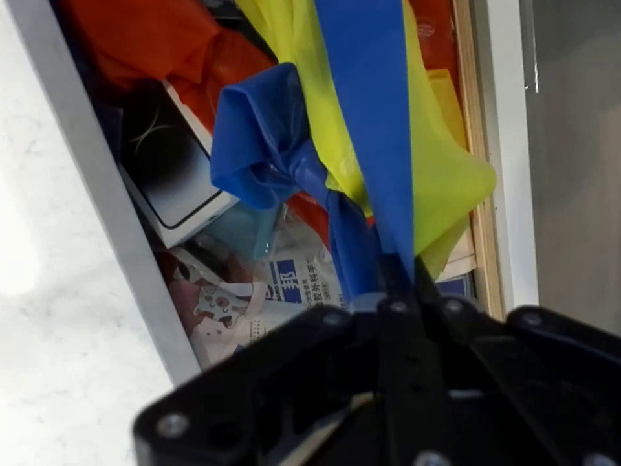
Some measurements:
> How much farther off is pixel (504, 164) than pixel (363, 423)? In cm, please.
26.0 centimeters
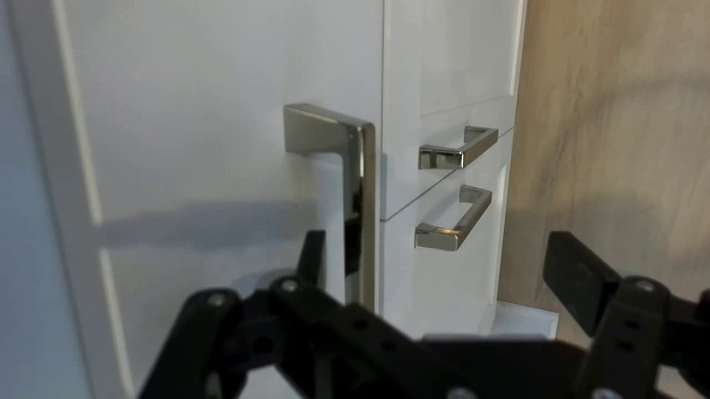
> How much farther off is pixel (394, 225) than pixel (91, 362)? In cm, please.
16.5 centimeters
